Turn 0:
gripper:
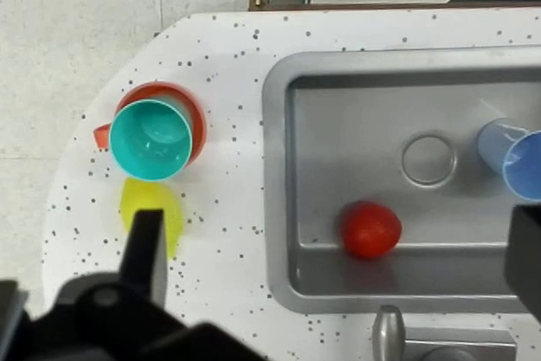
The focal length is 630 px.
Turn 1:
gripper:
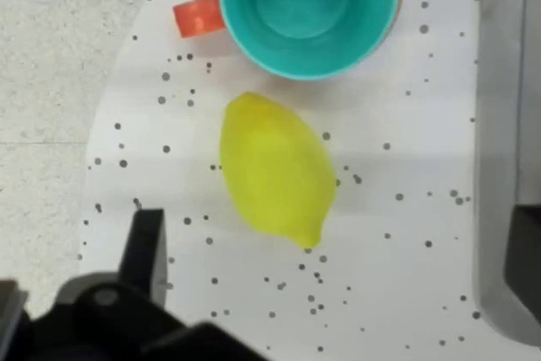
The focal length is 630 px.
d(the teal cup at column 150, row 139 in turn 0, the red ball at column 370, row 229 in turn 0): 17.5 cm
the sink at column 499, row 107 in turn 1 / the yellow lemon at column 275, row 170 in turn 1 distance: 9.1 cm
